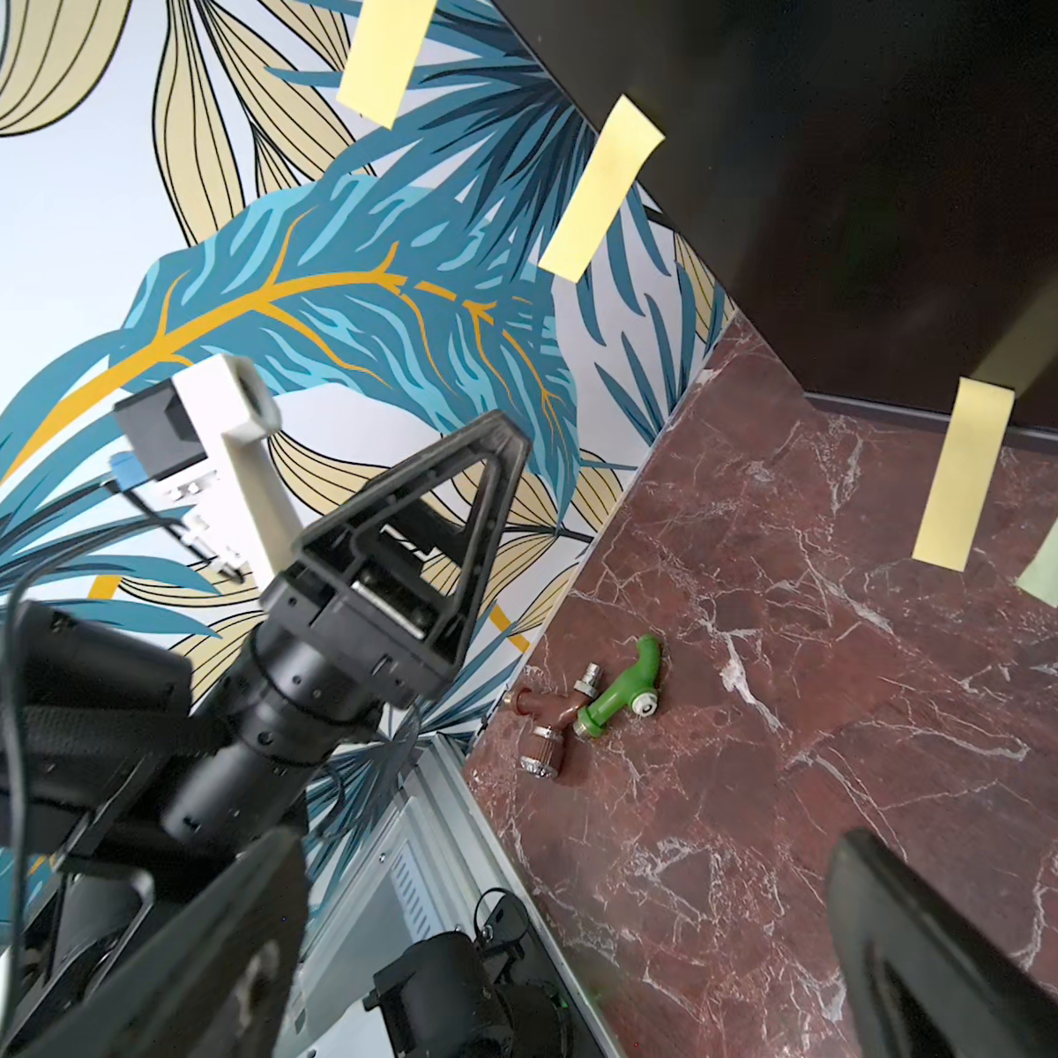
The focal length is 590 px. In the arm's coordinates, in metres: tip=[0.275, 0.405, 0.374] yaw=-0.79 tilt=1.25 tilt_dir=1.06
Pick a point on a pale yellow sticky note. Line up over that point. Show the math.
Pale yellow sticky note: at (628, 137)
Going straight down, the gripper lands at: (1011, 990)
Gap right in the picture ~ 0.029 m (measured in the arm's xy plane; from this camera angle, the point appears left of the landing spot)
Gap up in the picture ~ 0.210 m
Picture right, in the arm's axes = (cos(yaw), sin(yaw)) = (cos(-0.79), sin(-0.79)) = (0.704, -0.710)
Picture up, in the arm's axes = (-sin(yaw), cos(yaw)) = (0.710, 0.704)
Move = gap right * picture right + gap up * picture up = 0.029 * (0.704, -0.710) + 0.210 * (0.710, 0.704) = (0.170, 0.127) m
Target = tip + move = (0.275, 0.405) + (0.170, 0.127) = (0.445, 0.532) m
Distance to move = sqrt(0.170**2 + 0.127**2) = 0.212 m
Already lined up (within 0.02 m)? 0.212 >= 0.02, so no
